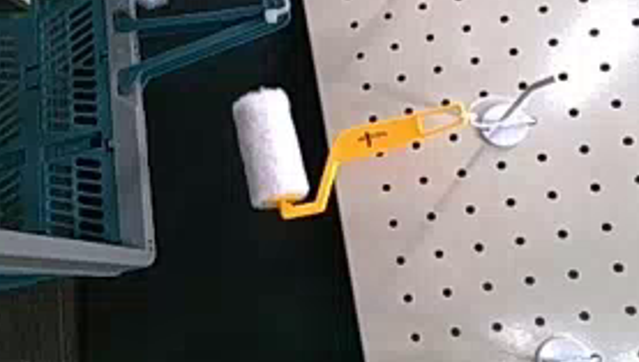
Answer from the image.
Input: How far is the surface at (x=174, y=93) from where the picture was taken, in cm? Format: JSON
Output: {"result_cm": 47.0}
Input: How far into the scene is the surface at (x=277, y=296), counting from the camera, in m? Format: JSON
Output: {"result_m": 0.418}
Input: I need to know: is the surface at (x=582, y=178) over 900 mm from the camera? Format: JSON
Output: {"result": false}
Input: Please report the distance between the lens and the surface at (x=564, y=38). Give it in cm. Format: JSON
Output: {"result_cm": 40.3}
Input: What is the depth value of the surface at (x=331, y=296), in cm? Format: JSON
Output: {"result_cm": 41.0}
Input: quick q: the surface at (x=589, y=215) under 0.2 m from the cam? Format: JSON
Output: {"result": false}
